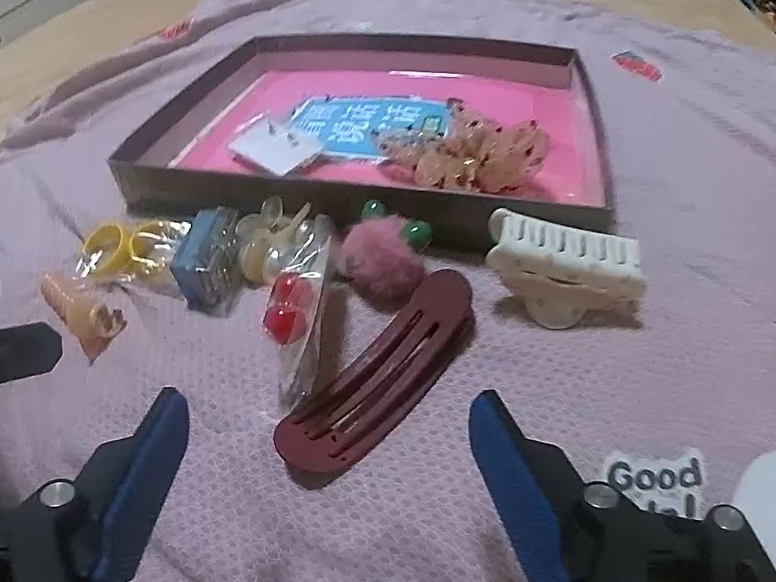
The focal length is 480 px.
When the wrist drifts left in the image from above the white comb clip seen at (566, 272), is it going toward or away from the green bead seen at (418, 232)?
toward
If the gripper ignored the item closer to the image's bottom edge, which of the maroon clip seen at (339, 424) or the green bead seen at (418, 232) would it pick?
the green bead
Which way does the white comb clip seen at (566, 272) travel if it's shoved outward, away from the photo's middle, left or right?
right
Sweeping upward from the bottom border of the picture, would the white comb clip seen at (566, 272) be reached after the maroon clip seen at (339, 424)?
yes
